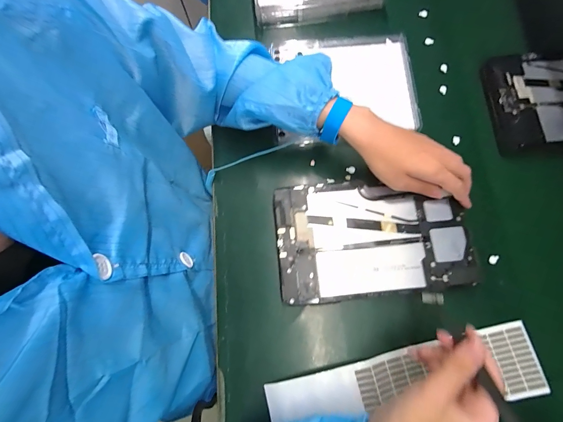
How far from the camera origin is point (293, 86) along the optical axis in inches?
13.05

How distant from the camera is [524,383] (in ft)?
1.151

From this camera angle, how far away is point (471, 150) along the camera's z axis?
1.404ft

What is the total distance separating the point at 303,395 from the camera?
0.345m

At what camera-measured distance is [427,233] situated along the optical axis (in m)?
0.377

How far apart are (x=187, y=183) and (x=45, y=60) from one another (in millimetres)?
201

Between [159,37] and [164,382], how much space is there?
1.092ft

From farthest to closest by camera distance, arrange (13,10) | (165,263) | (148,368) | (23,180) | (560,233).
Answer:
1. (560,233)
2. (165,263)
3. (148,368)
4. (13,10)
5. (23,180)

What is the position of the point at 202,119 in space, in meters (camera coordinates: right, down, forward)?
(-0.104, -0.122, 0.389)

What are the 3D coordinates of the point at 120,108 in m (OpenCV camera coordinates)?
(-0.152, -0.096, 0.277)

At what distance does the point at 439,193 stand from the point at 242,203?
0.263 meters

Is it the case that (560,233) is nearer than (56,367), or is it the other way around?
(56,367)

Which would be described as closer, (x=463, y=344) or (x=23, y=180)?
(x=23, y=180)

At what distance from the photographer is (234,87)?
14.04 inches

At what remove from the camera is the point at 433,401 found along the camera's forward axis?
9.70 inches

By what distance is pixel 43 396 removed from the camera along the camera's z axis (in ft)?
0.553

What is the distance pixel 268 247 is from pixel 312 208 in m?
0.085

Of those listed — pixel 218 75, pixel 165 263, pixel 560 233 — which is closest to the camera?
pixel 165 263

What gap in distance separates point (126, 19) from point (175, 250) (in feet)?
0.740

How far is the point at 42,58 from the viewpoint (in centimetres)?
21.3

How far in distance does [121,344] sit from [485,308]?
413 millimetres

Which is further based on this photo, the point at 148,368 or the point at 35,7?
the point at 148,368

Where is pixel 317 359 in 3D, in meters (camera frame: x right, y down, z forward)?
(0.045, 0.183, 0.362)
